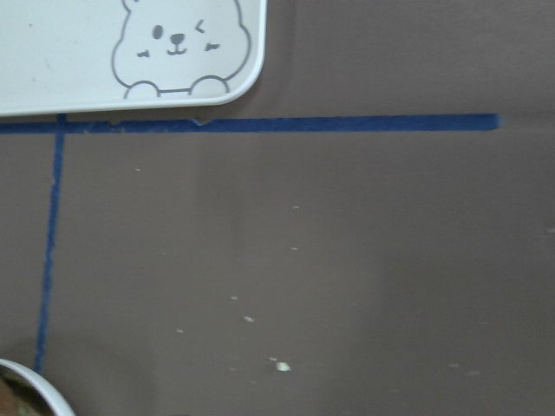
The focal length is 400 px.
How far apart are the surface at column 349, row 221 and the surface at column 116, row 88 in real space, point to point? 20.8cm.
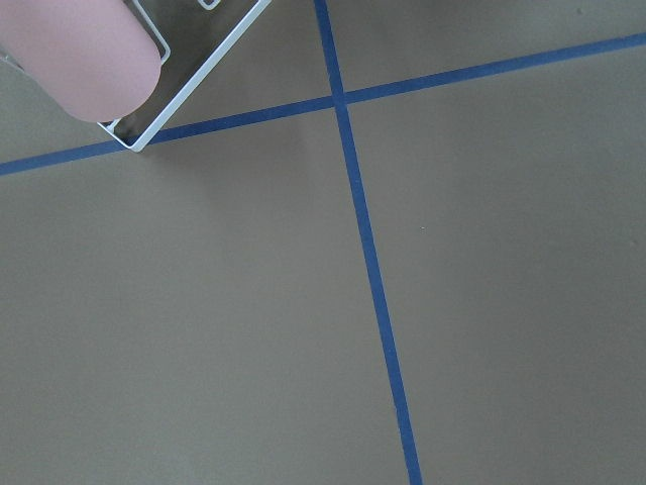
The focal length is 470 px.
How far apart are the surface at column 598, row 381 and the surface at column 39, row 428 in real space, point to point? 45.1cm.
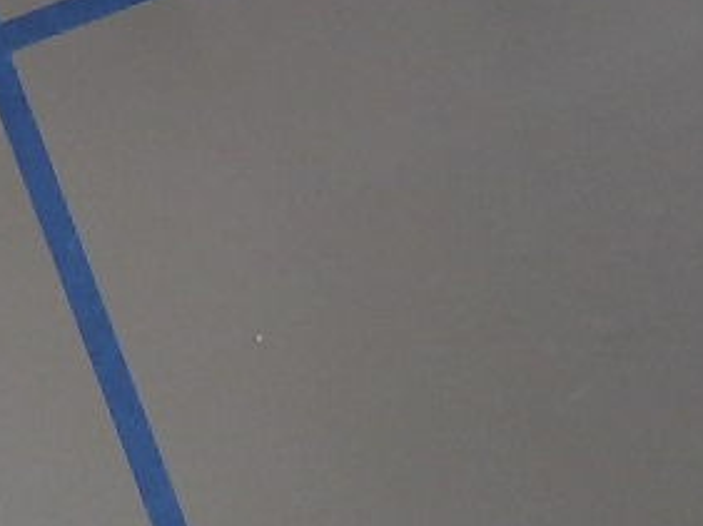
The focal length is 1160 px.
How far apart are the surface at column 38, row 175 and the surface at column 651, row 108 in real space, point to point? 18.7cm.
